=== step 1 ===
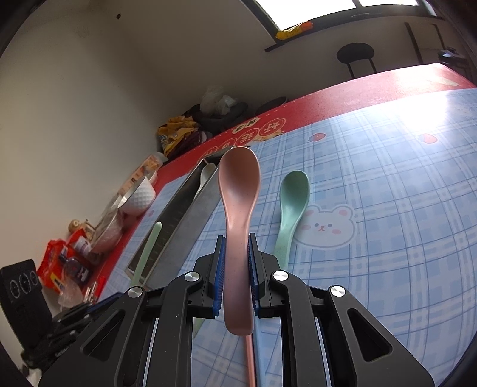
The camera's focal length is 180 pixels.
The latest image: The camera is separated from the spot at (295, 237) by 17 centimetres.
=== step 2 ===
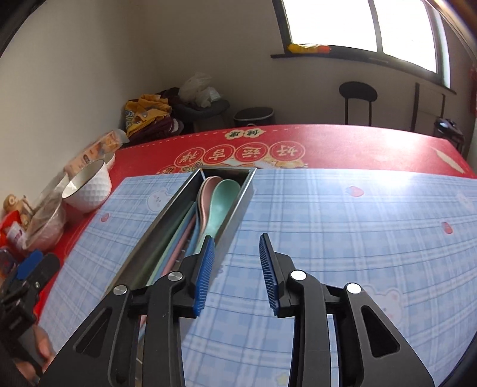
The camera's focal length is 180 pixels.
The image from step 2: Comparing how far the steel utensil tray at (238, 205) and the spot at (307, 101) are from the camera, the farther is the spot at (307, 101).
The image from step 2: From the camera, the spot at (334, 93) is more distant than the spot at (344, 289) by 81 centimetres.
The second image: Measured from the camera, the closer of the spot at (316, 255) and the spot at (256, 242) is the spot at (316, 255).
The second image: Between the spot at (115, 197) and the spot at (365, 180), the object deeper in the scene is the spot at (115, 197).
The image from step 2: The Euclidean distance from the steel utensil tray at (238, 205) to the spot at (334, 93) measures 109 centimetres.
